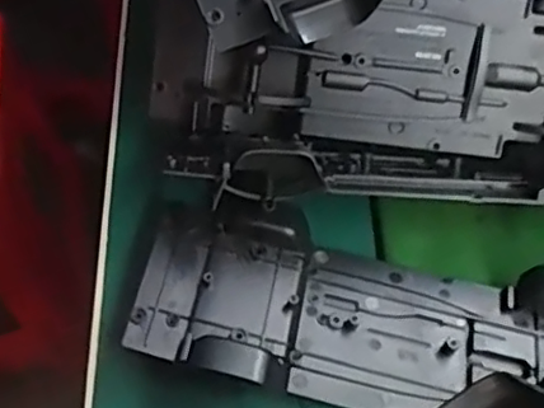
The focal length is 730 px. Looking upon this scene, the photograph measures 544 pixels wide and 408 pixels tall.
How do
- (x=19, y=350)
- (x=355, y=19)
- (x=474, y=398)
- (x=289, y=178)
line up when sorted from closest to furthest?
(x=474, y=398) → (x=355, y=19) → (x=289, y=178) → (x=19, y=350)

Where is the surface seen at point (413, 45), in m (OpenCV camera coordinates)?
(0.058, -0.066, 0.311)

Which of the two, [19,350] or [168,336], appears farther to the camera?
[19,350]

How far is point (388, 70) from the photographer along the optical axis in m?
0.314

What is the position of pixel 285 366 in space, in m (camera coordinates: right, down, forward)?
(0.005, 0.064, 0.298)

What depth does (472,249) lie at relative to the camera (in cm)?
34.9

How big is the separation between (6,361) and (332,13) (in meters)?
0.764

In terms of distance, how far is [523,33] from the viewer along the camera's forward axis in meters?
0.310

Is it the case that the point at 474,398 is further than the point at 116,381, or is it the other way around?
the point at 116,381

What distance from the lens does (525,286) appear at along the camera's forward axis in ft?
1.057

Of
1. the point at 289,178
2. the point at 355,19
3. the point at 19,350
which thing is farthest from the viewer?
the point at 19,350

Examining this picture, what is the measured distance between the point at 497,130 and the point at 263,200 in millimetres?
104

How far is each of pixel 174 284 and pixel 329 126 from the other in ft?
0.311

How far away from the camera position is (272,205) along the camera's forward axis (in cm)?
30.8

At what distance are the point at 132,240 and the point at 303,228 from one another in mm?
77

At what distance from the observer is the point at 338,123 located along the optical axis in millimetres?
321

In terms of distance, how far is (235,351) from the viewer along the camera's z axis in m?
0.283

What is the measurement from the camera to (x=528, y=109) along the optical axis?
0.320 meters

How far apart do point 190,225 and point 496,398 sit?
0.176 meters

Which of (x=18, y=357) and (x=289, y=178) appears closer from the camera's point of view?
(x=289, y=178)

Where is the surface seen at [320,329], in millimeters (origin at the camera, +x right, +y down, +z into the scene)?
(20, 52, 310)

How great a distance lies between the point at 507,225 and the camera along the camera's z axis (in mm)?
353
